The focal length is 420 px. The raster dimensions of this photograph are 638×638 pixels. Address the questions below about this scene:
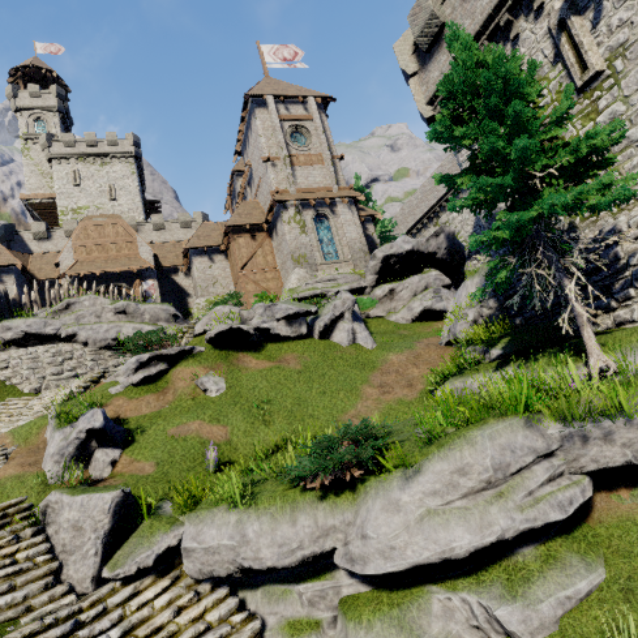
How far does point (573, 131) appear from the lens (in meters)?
13.0

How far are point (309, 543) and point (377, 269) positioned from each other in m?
20.7

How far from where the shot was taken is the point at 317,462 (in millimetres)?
7029

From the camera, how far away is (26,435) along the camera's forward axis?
42.0 ft

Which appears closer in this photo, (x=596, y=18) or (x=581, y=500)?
(x=581, y=500)

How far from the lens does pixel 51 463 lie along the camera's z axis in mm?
11068

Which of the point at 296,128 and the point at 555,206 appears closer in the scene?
the point at 555,206

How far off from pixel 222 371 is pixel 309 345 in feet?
14.0

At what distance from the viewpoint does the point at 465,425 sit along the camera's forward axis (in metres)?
7.63

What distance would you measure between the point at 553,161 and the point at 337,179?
23.3 m

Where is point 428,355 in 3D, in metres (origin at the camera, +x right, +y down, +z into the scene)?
(4.53, 1.53, 17.46)

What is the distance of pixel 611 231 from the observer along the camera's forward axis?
473 inches

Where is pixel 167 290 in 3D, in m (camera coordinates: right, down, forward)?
(-12.66, -2.38, 34.55)

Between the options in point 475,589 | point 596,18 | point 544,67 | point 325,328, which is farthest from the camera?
point 325,328

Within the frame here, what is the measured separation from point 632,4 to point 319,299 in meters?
16.6

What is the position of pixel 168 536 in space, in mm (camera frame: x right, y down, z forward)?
(-3057, 4434, 8285)

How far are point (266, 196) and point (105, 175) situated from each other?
33.3 metres

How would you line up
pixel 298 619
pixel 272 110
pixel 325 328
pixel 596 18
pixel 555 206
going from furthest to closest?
pixel 272 110
pixel 325 328
pixel 596 18
pixel 555 206
pixel 298 619

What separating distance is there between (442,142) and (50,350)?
19.7m

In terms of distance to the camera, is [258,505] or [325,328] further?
[325,328]

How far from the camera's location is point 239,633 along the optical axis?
701 centimetres

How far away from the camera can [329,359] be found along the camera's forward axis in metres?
17.5

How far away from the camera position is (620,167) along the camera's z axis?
39.3 ft
